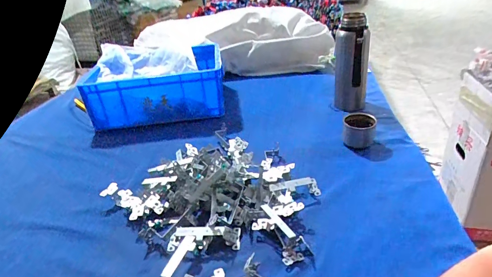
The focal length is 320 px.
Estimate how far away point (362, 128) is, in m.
0.627
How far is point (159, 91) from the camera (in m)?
0.763
